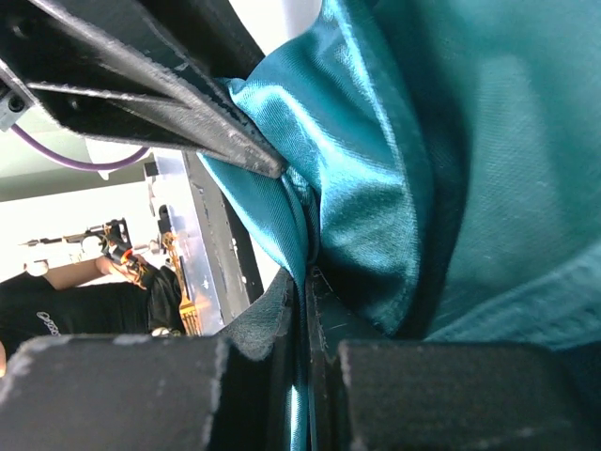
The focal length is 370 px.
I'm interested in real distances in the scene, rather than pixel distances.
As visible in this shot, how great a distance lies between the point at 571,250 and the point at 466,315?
1.14 inches

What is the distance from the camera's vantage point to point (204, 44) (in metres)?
0.12

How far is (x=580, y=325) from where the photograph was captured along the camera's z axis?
67 mm

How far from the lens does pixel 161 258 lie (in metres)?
1.03

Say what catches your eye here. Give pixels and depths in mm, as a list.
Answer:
- napkin (470, 141): 82 mm

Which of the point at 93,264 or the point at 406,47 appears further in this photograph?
the point at 93,264

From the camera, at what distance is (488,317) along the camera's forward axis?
0.08 metres

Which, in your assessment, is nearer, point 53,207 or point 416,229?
point 416,229

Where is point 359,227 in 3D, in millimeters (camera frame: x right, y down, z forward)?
(17, 1, 106)

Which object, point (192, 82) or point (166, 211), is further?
point (166, 211)

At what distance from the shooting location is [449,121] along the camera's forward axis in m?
0.09

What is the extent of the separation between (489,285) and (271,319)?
51mm

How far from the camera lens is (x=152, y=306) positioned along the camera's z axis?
1010 mm

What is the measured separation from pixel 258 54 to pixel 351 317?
89 millimetres

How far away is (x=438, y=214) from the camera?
92 mm

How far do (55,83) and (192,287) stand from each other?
50.8 centimetres

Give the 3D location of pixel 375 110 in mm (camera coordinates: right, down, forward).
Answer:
(19, -29, 94)

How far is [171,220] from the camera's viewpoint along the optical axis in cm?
69.8
